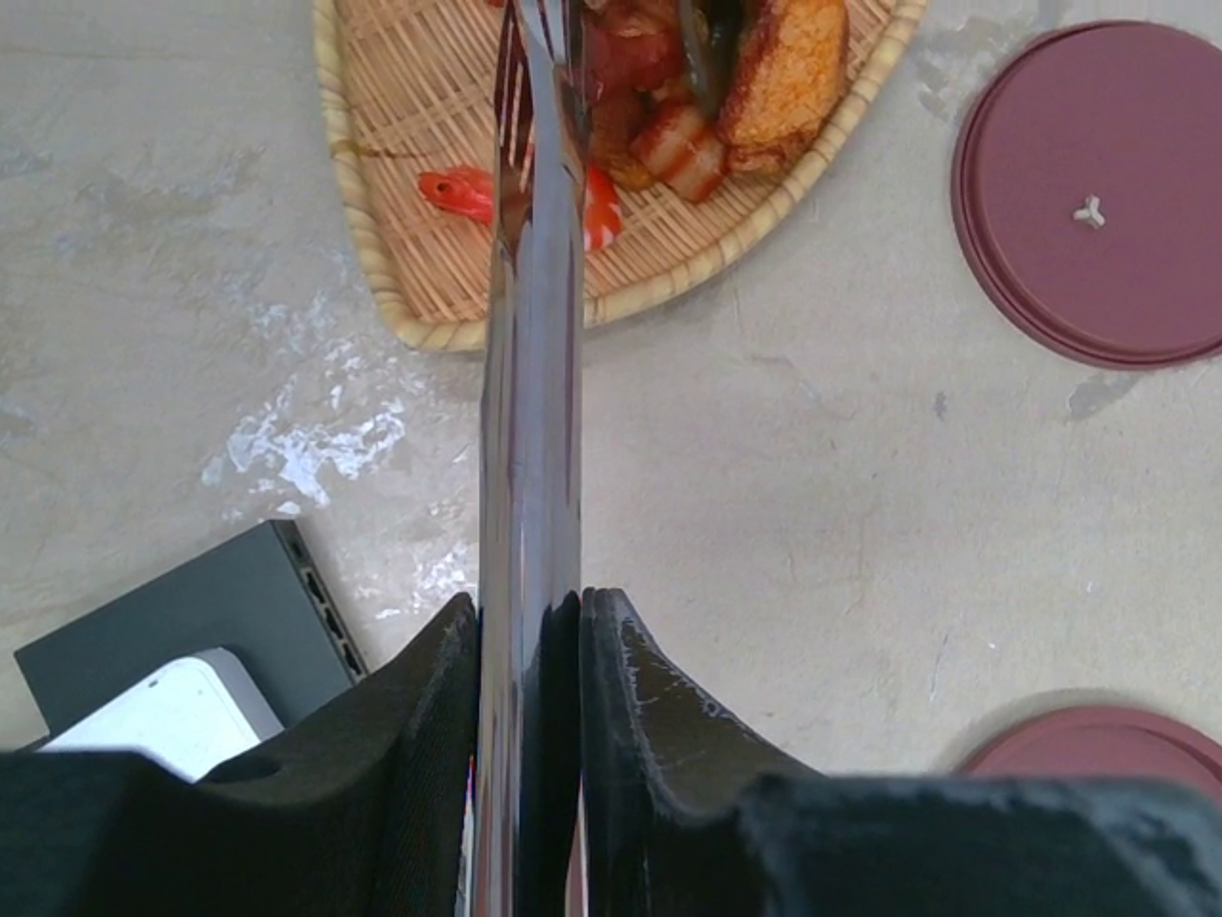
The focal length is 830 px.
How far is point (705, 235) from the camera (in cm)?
31.1
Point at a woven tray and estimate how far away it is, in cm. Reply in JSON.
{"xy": [405, 113], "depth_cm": 30.9}
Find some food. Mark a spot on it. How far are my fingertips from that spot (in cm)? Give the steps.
Where the fingertips would meet: at (544, 598), depth ~ 14.8 cm
Food: at (760, 77), depth ~ 28.1 cm
Forward = object depth - fingertip depth = 28.1 - 14.8 = 13.3 cm
Right of the fingertips ~ 6.7 cm
Down from the fingertips ~ -15.6 cm
Distance = sqrt(forward**2 + right**2 + down**2) = sqrt(13.3**2 + 6.7**2 + (-15.6)**2) = 21.6 cm
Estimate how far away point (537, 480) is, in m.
0.125
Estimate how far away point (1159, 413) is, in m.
0.330
